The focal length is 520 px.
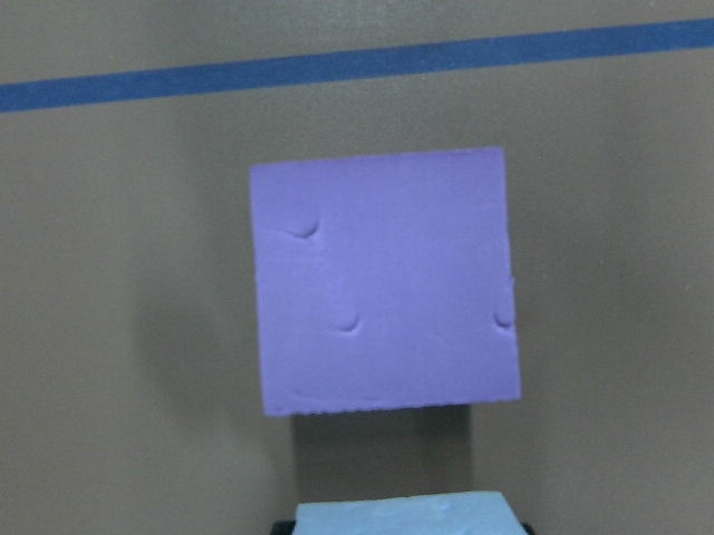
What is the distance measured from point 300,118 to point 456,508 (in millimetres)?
135

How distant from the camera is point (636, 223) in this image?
179mm

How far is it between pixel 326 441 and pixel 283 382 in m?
0.070

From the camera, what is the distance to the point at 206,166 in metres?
0.182

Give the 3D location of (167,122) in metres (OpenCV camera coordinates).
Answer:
(-0.066, -0.051, 0.183)

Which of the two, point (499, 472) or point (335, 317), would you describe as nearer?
point (335, 317)

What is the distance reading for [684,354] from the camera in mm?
179

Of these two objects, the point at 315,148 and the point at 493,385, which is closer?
the point at 493,385

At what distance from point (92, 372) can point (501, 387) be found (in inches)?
5.61

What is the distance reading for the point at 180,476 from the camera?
0.182 meters

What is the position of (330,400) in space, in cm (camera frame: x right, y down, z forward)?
(-0.6, 3.1, 12.1)

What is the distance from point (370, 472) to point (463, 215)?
0.345 ft

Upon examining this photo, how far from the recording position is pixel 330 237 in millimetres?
122

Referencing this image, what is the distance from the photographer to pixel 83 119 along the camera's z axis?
0.183m

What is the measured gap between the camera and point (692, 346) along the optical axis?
17.9 centimetres

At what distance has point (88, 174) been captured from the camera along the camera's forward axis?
0.601 feet

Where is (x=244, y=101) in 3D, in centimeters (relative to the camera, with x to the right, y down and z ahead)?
(-3.9, -5.8, 18.2)

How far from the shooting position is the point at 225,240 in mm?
182

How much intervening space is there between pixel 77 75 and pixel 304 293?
0.130 meters

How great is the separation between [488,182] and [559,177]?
7.2cm
